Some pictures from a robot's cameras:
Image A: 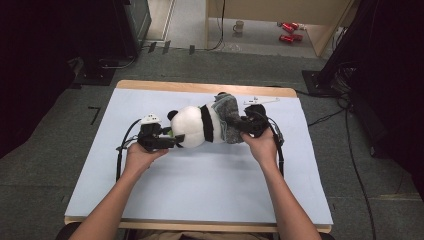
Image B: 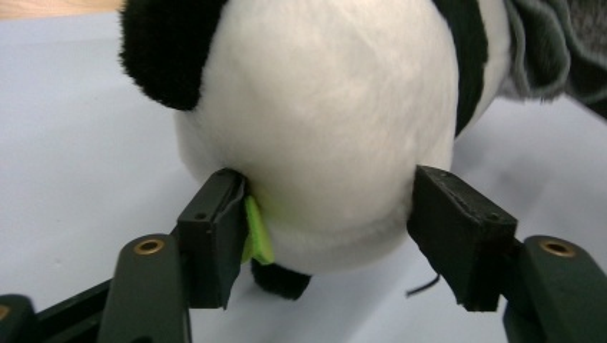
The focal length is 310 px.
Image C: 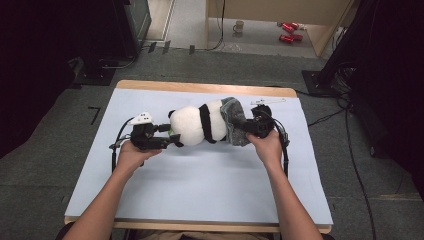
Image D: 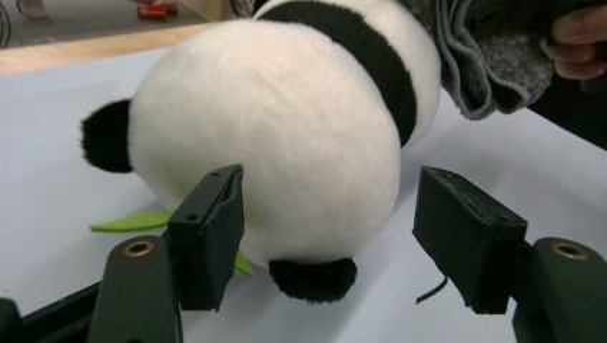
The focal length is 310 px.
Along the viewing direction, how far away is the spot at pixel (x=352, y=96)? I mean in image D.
Roughly 12.6 centimeters from the viewpoint.
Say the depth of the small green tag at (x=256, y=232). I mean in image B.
9.1 centimeters from the camera.
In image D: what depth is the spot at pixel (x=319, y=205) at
Approximately 12.5 centimeters.
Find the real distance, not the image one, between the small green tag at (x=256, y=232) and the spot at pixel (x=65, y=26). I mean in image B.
About 24.8 centimeters apart.
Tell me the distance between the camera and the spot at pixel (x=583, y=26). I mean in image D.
Close to 18.8 centimeters.
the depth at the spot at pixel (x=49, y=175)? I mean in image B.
Looks like 15.9 centimeters.
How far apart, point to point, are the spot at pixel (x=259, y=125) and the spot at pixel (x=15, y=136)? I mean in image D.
18.8 centimeters or so.
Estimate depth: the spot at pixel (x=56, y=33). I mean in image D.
Approximately 131.4 centimeters.
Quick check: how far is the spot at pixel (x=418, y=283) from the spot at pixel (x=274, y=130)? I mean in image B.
I get 13.8 centimeters.
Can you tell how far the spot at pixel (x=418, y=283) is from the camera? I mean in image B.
Its depth is about 18.1 centimeters.
